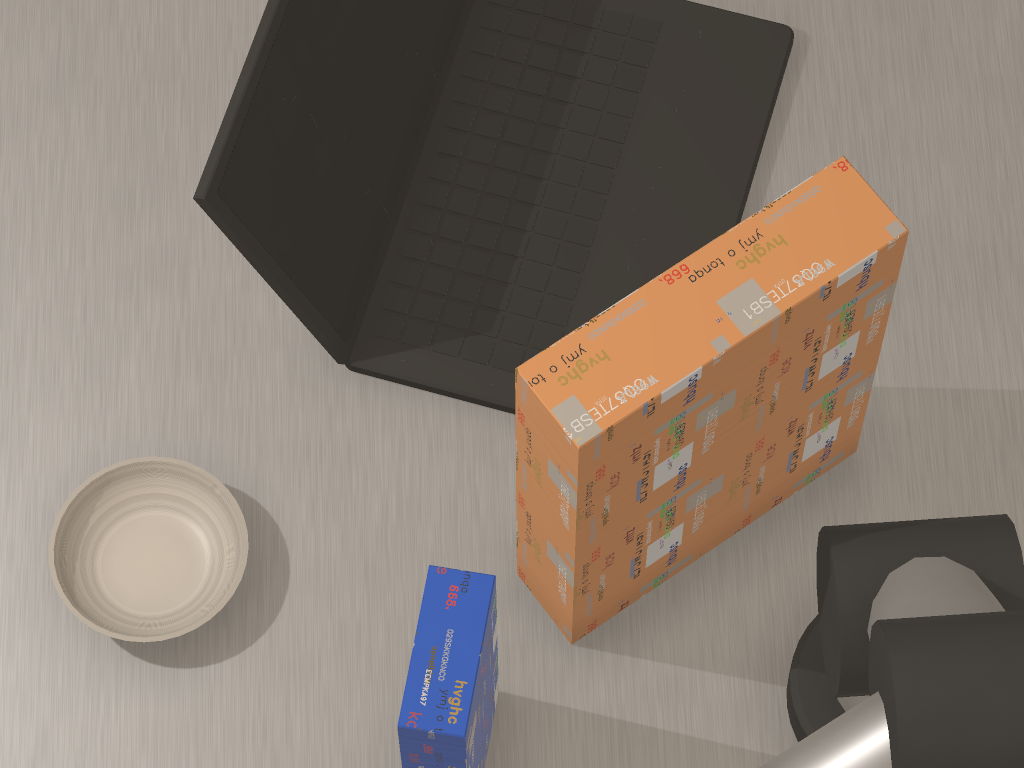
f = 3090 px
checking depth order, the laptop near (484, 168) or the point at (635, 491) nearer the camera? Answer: the point at (635, 491)
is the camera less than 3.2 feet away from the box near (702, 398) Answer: no
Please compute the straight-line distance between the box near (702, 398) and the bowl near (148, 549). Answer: 1.3 feet
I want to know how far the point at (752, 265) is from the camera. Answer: 5.2 feet
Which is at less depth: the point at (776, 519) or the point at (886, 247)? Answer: the point at (886, 247)
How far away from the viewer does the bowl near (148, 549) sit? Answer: 6.0 feet
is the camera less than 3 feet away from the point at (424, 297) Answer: no
